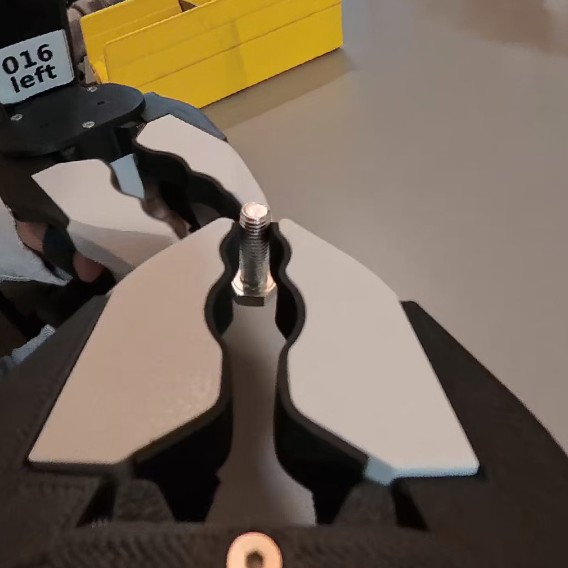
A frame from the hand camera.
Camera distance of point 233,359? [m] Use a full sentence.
The z-distance from the camera to point 233,359 is 0.245 m.

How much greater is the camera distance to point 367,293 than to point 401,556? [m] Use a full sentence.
In this image, point 367,293 is behind point 401,556 by roughly 0.045 m.

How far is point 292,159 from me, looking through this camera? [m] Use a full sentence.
Looking through the camera, point 292,159 is about 0.381 m away.

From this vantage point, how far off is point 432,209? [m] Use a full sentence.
From where the picture was taken, point 432,209 is about 0.295 m away.

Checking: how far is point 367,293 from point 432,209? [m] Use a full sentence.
A straight line from point 367,293 to point 432,209 would be 0.215 m long.

